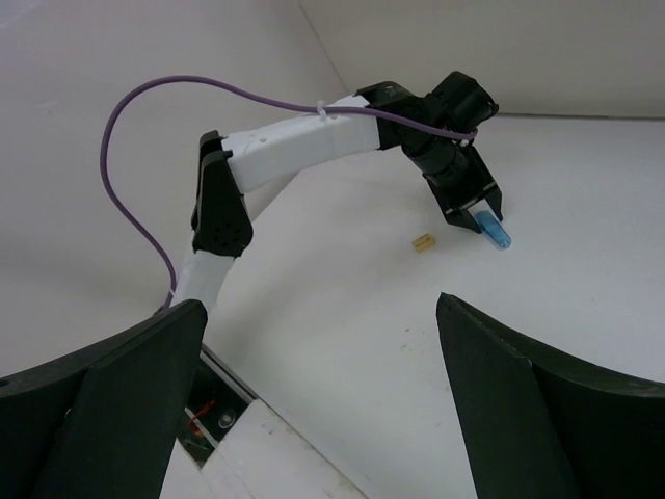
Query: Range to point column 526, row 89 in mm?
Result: 774
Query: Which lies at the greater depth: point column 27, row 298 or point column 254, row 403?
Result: point column 27, row 298
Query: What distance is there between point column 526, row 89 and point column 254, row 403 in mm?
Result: 746
